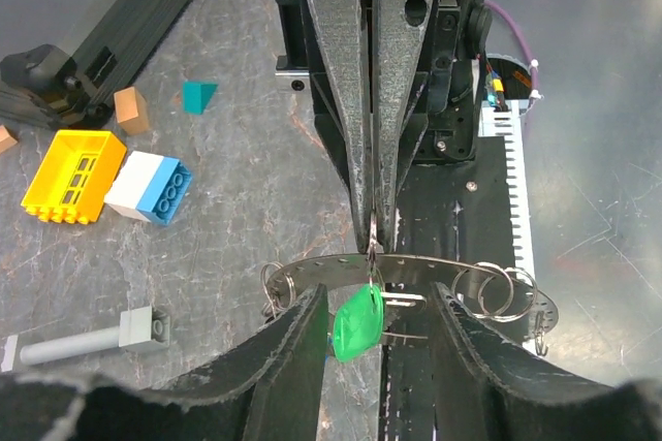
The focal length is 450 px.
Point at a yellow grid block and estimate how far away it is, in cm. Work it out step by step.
Pixel: (72, 182)
Opposite edges: (54, 221), (99, 131)
Span in pixels = √((99 - 54)² + (221 - 131)²) = 101 px
Real span ≈ 10.8 cm
Distance from the camera = focal length · real span / span in pixels = 450 · 10.8 / 101 = 48.1 cm
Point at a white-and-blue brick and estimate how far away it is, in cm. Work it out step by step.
Pixel: (154, 179)
Opposite edges: (133, 217), (165, 157)
Span in pixels = √((165 - 133)² + (217 - 157)²) = 68 px
Real span ≈ 6.9 cm
Distance from the camera = focal length · real span / span in pixels = 450 · 6.9 / 68 = 45.7 cm
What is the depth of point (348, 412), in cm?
36.7
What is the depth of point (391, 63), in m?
0.147
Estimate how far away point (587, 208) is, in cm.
42.1
